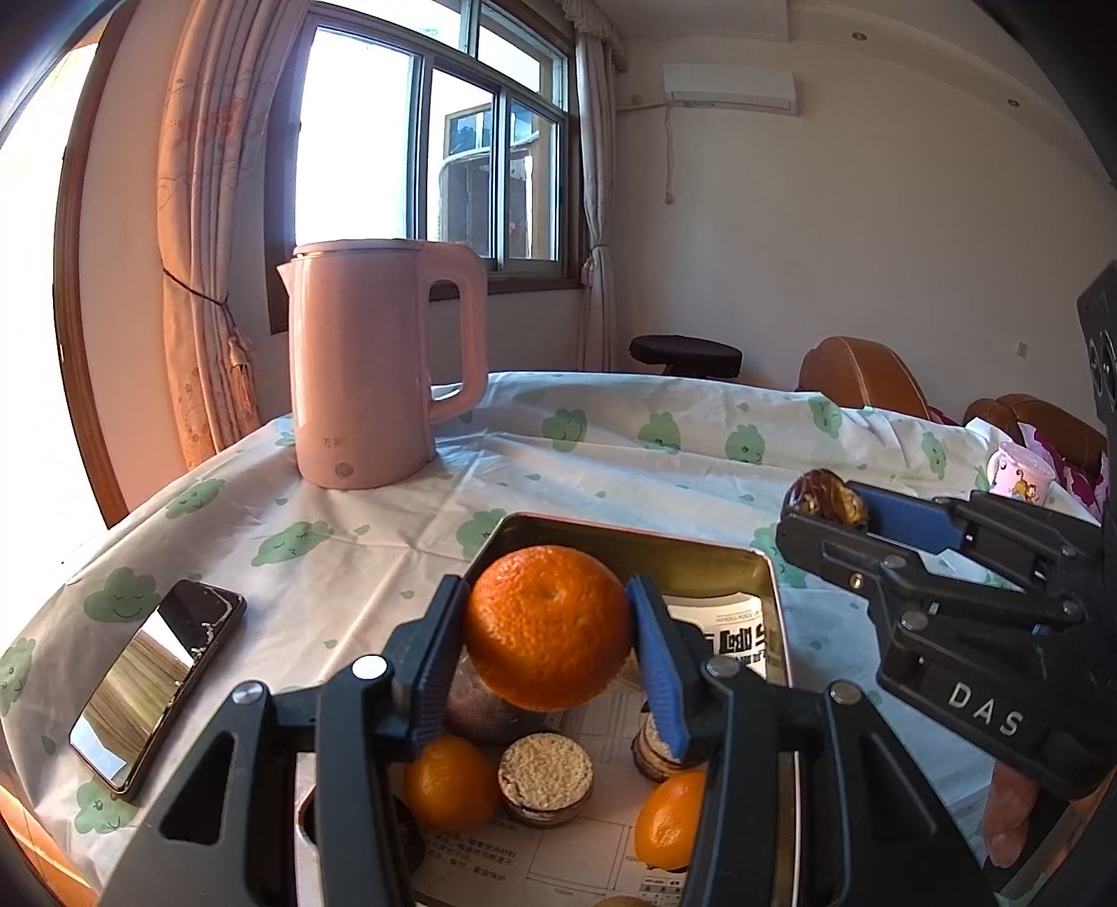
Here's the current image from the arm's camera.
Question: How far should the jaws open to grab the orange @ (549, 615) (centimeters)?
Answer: Approx. 4.2 centimeters

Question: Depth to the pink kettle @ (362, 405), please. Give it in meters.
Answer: Approx. 0.331 meters

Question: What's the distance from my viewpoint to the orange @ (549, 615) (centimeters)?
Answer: Approx. 9.8 centimeters

